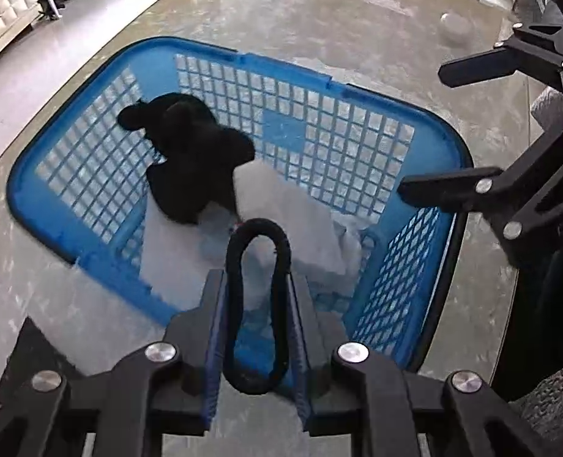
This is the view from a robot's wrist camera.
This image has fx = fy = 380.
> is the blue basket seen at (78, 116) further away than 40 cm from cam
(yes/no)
No.
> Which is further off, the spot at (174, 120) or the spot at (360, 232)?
spot at (360, 232)
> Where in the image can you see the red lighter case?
Red lighter case not visible.
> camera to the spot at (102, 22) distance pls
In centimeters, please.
115.9
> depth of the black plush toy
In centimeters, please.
22.5
